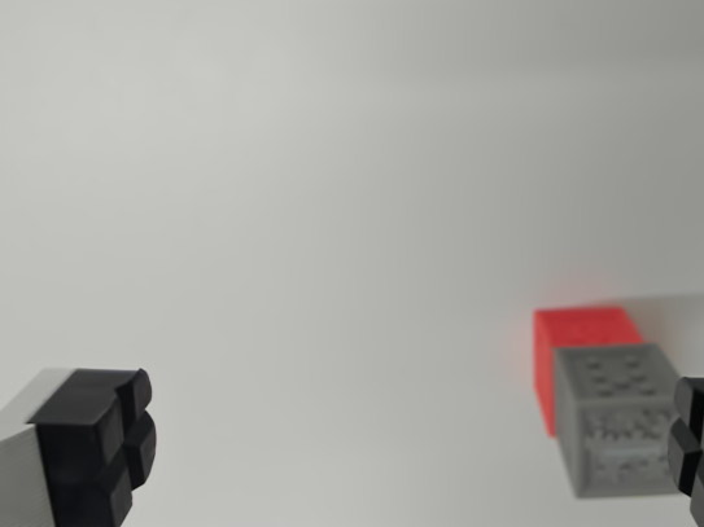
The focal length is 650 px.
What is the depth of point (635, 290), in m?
0.401
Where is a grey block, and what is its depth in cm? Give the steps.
Location: (615, 390)
Edge pixels: (615, 346), (620, 495)
Span in the image = sqrt((620 - 615)^2 + (495 - 346)^2) = 149 px
True span: about 7.2 cm
Depth = focal length * true span / span in the image = 650 * 7.2 / 149 = 31.4 cm
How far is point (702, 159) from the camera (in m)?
0.377
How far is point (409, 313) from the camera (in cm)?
40.7
